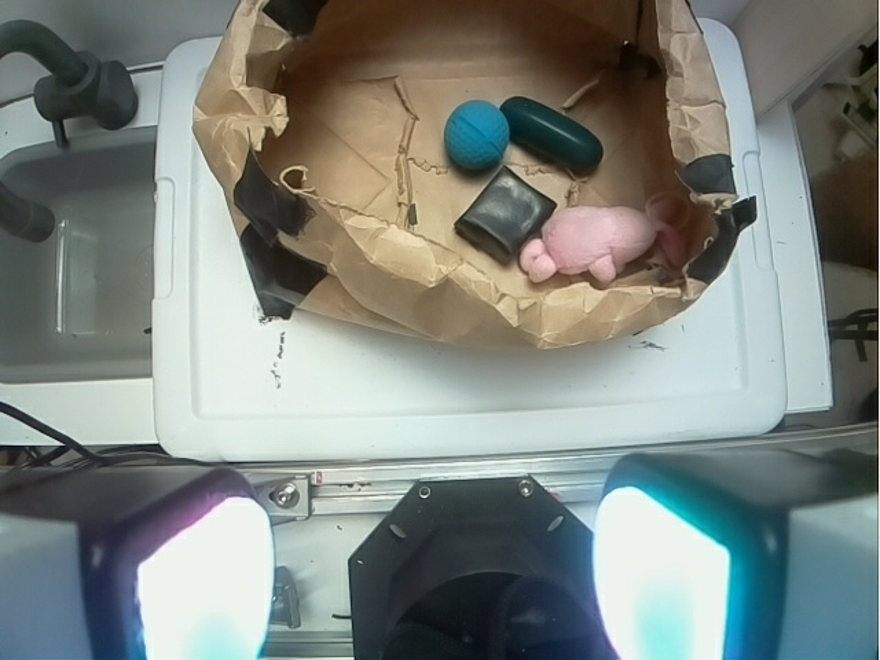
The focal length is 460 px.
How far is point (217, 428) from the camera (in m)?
0.299
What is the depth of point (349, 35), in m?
0.293
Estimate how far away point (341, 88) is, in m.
0.309
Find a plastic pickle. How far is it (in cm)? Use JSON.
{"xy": [552, 132], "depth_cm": 28.2}
